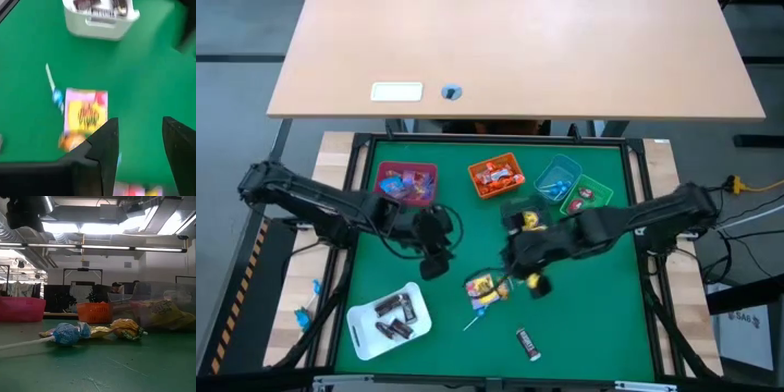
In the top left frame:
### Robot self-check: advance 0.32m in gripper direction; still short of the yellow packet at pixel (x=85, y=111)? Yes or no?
No.

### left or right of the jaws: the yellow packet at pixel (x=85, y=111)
left

